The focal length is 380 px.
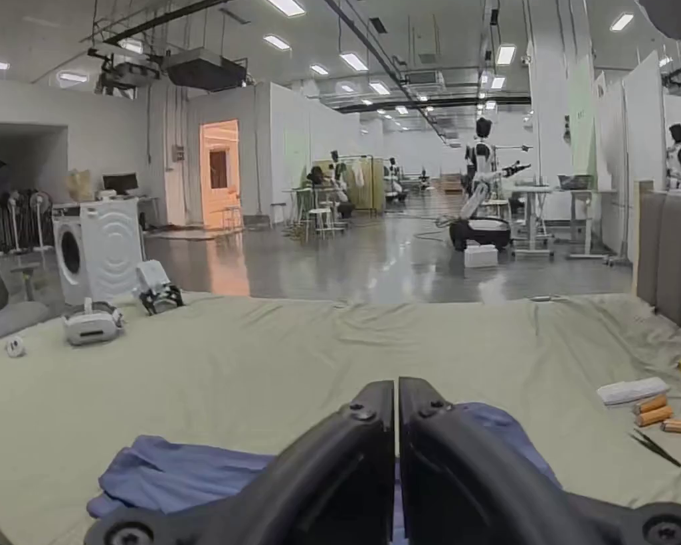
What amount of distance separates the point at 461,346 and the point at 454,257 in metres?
3.340

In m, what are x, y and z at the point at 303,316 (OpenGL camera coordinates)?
(-0.120, -0.139, -1.206)

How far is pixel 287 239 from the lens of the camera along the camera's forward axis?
610.5 cm

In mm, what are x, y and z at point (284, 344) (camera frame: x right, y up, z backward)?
(-151, -194, -1004)

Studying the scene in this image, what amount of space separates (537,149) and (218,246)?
211.06 inches

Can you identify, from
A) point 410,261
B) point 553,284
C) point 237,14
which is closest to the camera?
point 553,284

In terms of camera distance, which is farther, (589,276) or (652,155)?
(589,276)

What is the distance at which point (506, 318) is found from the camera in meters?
1.020

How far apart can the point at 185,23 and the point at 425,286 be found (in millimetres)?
7523

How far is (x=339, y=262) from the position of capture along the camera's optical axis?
434.9 centimetres

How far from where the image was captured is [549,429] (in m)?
0.535

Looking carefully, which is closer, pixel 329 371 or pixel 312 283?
pixel 329 371

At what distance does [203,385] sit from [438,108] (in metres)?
7.636

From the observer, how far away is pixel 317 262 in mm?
4442

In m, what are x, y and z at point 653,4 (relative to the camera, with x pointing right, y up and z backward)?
(0.896, 0.764, -0.635)

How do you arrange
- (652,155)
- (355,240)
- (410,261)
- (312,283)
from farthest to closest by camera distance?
(355,240) > (410,261) > (312,283) > (652,155)

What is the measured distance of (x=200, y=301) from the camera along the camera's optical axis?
1415mm

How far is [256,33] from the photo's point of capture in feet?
23.877

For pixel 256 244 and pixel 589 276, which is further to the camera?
pixel 256 244

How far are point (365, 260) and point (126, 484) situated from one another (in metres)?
3.920

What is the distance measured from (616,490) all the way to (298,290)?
10.166 ft

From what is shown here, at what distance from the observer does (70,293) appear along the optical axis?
2.691 m

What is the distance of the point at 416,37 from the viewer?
727.8 cm
